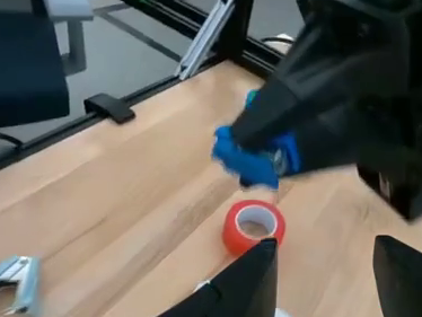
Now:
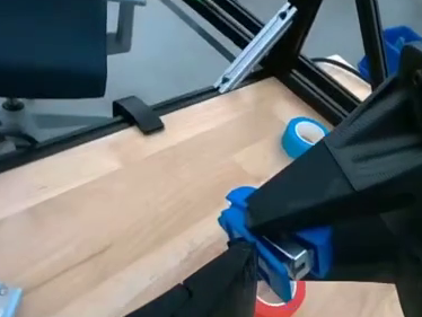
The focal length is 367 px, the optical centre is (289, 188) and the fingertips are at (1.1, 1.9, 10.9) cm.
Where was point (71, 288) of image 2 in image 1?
[81, 254]
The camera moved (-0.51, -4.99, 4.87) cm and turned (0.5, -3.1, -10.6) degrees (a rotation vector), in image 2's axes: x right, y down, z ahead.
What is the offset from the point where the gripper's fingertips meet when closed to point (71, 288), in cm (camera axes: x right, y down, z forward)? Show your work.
Same point in image 1: (81, 254)
Lens distortion: small
Without the rotation = (81, 254) rotated by (-0.5, 3.1, 10.6) degrees = (98, 219)
Parallax in y = 219 - 288 = -69 px
Pixels from centre = 219 - 188 = 31 px
Depth = (focal length * move down - pixels from centre * move ahead) / parallax = (367 * (-4.99) - 31 * 4.87) / (-69) = (-1831.33 - 150.97) / (-69) = -1982.3 / (-69) = 28.7 cm
Right of the camera: about -17.2 cm
Down from the camera: about 7.9 cm
From the fingertips = (right, down, depth) - fingertips = (-17.2, 7.9, 28.7) - (1.1, 1.9, 10.9) = (-18.3, 6.0, 17.8) cm
Between the fingers? no
